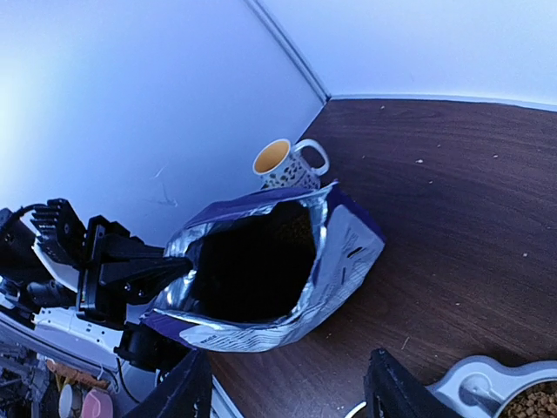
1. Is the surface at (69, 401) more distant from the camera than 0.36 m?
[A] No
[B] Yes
[B] Yes
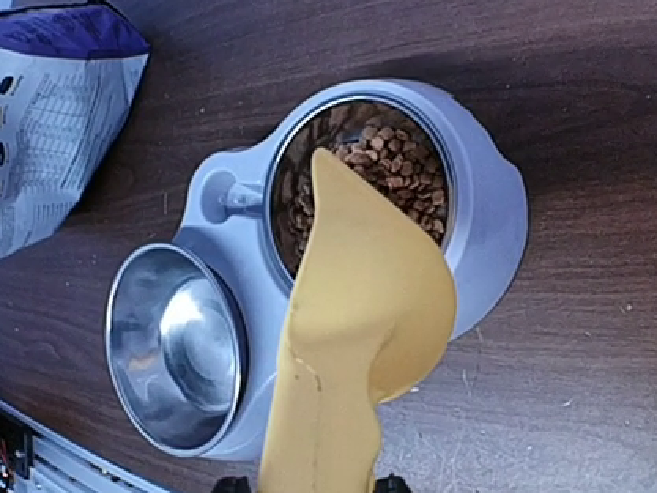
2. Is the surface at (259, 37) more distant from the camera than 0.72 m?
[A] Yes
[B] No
[B] No
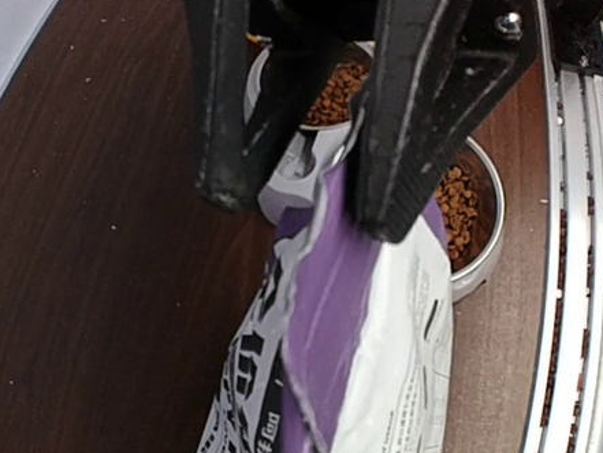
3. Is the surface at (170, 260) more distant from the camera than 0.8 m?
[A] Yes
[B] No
[B] No
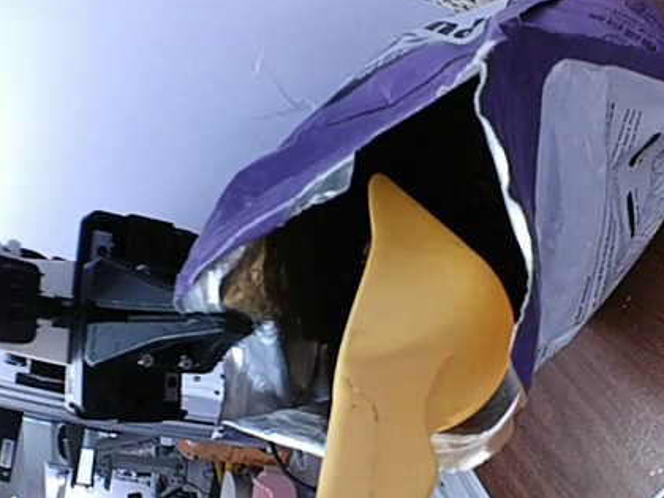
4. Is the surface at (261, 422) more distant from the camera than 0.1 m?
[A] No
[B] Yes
[B] Yes
